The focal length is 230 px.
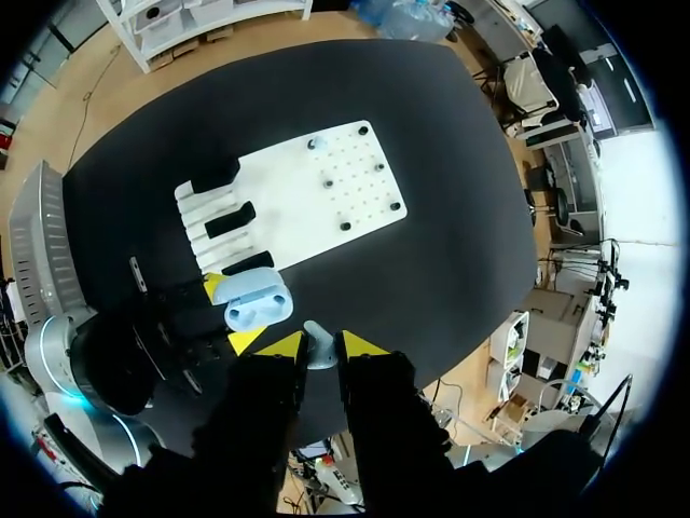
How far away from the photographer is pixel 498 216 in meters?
0.38

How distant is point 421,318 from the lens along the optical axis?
34.5 centimetres

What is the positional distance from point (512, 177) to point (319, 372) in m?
0.58

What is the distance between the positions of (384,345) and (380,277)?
0.11 m

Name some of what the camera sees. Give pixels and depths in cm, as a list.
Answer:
- pale blue earbud case (256,303): 13.9 cm

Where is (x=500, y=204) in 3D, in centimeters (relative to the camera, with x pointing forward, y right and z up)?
(38.0, 36.1, 10.1)

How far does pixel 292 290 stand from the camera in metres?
0.30

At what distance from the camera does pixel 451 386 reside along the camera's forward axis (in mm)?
1226

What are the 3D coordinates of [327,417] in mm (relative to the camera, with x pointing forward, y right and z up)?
(318, -7, -285)

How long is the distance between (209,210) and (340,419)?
0.39 meters

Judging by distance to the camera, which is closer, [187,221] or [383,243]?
[187,221]

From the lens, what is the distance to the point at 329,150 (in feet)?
0.96

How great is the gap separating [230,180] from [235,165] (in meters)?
0.02

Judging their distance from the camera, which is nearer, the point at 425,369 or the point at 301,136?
the point at 301,136

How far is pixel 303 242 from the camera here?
29.1 centimetres

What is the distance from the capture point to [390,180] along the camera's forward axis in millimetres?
313

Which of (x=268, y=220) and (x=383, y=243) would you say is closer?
(x=268, y=220)

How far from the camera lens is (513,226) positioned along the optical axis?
39.4 cm
